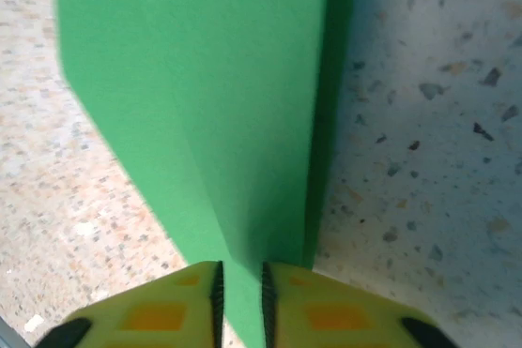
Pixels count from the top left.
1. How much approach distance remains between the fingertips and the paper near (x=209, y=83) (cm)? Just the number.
2.6
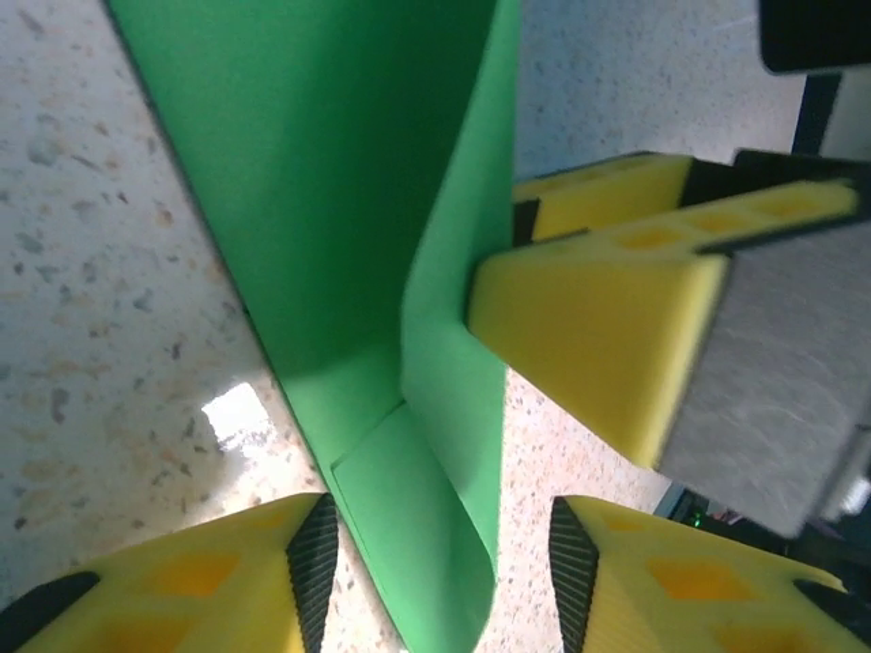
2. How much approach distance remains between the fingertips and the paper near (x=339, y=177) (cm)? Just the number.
3.4
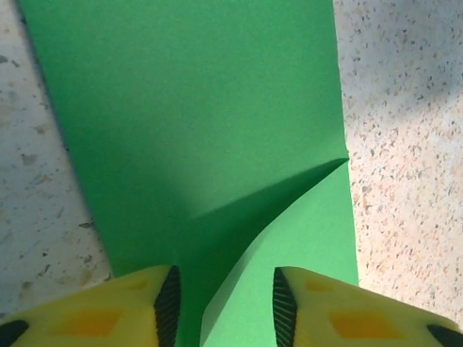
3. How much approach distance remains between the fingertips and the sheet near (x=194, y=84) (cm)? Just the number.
3.2
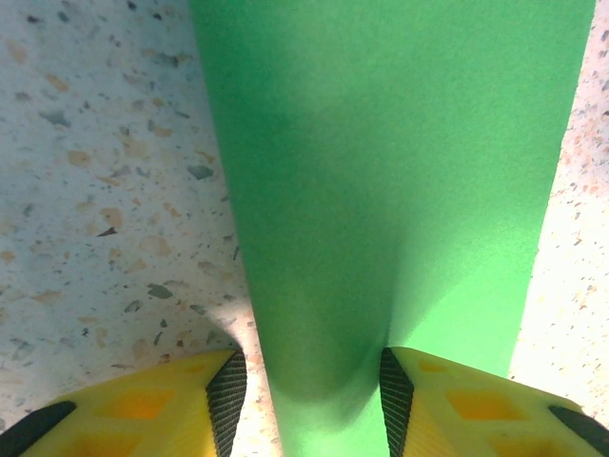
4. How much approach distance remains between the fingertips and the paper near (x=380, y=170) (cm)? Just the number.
0.9
